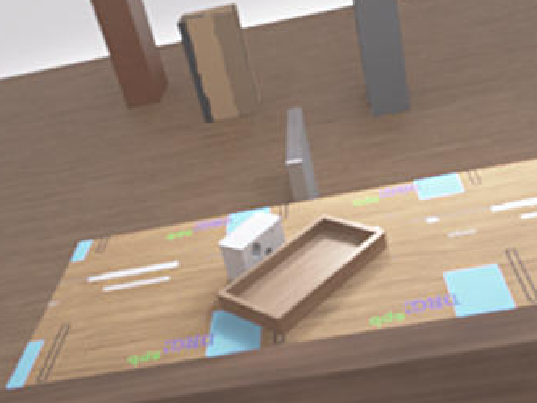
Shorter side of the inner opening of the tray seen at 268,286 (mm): 89
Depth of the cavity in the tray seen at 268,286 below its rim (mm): 18
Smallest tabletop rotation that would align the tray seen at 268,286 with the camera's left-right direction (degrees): 45
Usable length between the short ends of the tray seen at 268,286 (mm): 181
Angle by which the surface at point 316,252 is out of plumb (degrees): 90
